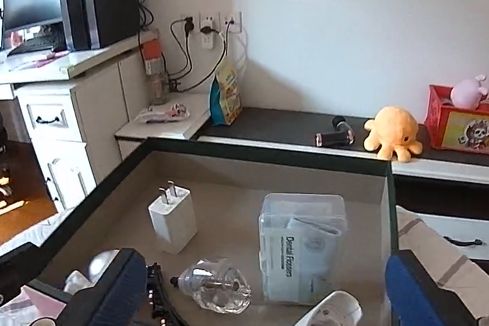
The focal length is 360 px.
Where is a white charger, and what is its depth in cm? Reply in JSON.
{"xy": [172, 218], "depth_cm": 30.6}
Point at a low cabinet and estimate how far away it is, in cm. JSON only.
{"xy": [445, 169], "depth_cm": 100.9}
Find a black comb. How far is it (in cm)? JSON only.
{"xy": [160, 300], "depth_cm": 26.1}
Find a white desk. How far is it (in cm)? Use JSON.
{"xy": [67, 106], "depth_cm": 99.9}
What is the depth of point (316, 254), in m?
0.237
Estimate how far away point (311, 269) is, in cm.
24.5
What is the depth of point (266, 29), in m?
1.289
